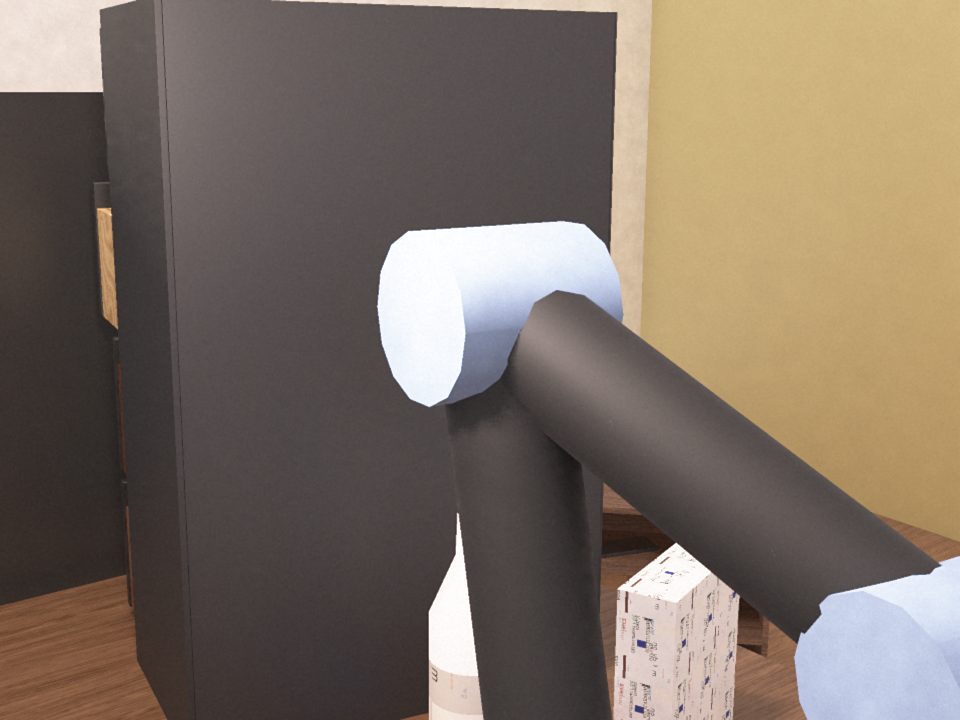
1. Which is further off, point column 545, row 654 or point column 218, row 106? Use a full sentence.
Seen from the camera, of point column 545, row 654 and point column 218, row 106 the further one is point column 218, row 106.
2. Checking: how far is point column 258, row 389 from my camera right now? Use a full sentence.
Point column 258, row 389 has a depth from the camera of 43.1 inches.
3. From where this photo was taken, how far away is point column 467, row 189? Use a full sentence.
Along the camera's viewing axis, point column 467, row 189 is 45.1 inches out.
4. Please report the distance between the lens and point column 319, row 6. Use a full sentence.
By my estimate, point column 319, row 6 is 41.4 inches from the camera.
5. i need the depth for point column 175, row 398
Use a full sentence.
From the viewpoint of this photo, point column 175, row 398 is 42.0 inches away.
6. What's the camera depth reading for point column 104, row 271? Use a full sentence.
The camera sees point column 104, row 271 at a depth of 55.6 inches.
